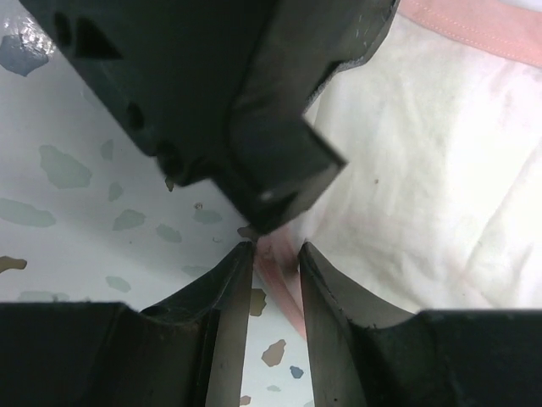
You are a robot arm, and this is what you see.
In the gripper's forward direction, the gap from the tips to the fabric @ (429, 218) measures 1.5 cm.
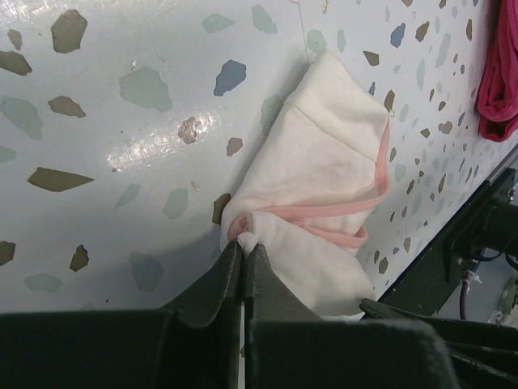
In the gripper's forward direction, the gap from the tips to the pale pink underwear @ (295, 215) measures 2.4 cm.
